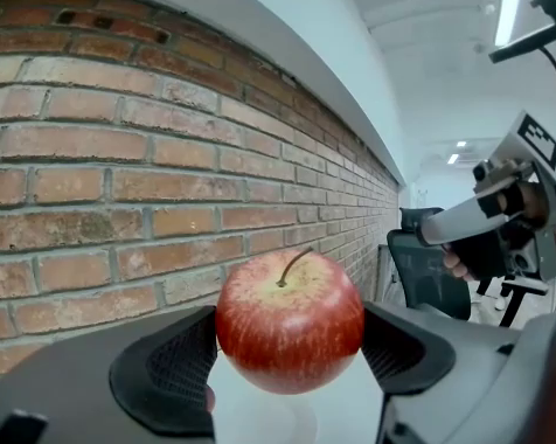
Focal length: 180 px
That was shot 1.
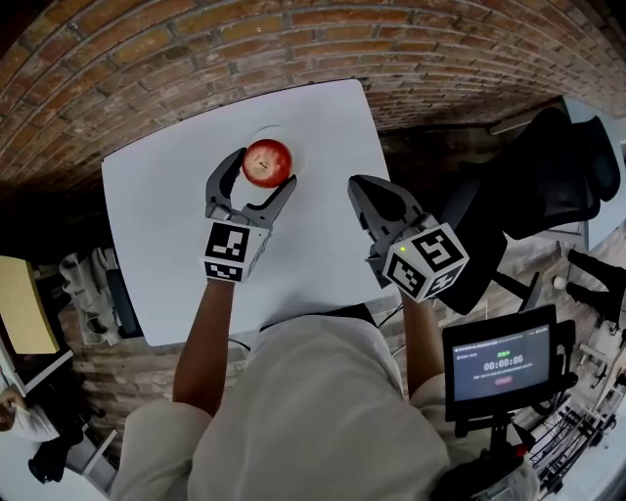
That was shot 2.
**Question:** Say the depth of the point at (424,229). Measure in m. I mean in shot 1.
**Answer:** 0.131 metres

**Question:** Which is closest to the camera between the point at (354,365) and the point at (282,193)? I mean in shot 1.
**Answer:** the point at (354,365)

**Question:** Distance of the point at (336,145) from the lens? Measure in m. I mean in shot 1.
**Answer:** 0.689 metres

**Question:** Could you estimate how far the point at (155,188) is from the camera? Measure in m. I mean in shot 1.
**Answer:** 0.242 metres

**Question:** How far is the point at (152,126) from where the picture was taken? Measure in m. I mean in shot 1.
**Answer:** 0.229 metres

